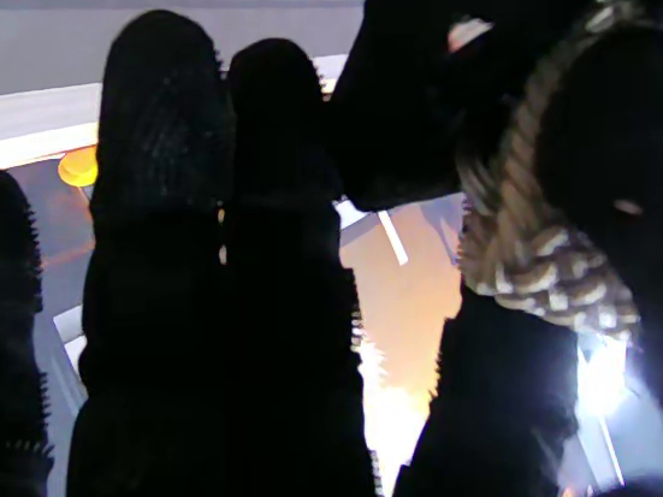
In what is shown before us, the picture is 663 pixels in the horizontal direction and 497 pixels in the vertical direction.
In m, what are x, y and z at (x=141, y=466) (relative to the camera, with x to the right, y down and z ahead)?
(-0.024, 0.028, 0.084)

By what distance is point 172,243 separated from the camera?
9.3 cm

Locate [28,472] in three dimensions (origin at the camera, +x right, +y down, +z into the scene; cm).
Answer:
(-4.7, 3.4, 10.0)

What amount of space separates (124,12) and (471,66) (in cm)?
52.5

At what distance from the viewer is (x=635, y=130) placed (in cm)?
7.7

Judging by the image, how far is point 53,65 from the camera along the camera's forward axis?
1.548 feet

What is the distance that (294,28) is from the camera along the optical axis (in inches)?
31.06

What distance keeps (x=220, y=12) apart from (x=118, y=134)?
634 millimetres

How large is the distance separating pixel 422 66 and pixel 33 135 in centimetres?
41.2

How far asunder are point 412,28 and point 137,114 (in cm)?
4.3

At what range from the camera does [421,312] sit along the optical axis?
0.857 metres

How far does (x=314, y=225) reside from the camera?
10.5cm

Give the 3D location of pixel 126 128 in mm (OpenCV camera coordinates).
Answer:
(-29, -17, 90)

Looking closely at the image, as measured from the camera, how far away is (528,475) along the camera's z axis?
10.9 cm

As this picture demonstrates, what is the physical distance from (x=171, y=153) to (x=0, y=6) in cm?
45.0

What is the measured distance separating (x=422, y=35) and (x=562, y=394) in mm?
64

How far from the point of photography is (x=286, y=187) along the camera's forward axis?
10.4cm

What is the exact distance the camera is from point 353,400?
4.06 inches
